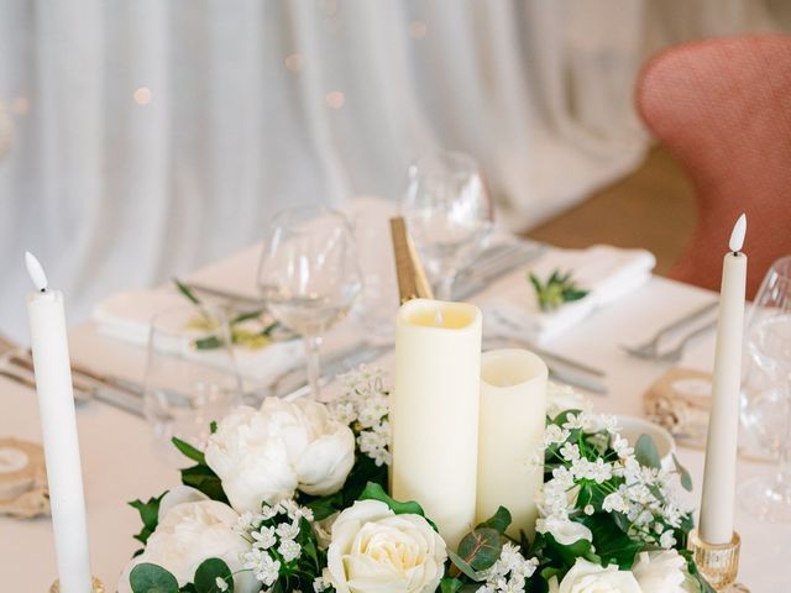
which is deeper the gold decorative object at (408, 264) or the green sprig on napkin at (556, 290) the green sprig on napkin
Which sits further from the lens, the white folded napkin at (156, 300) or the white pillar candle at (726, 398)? the white folded napkin
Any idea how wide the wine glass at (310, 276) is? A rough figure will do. approximately 0.1 meters
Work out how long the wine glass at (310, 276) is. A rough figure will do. approximately 0.2 meters
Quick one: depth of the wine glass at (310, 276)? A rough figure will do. approximately 1.8 meters
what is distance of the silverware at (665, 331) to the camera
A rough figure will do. approximately 2.0 meters
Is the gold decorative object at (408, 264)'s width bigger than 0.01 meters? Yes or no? yes
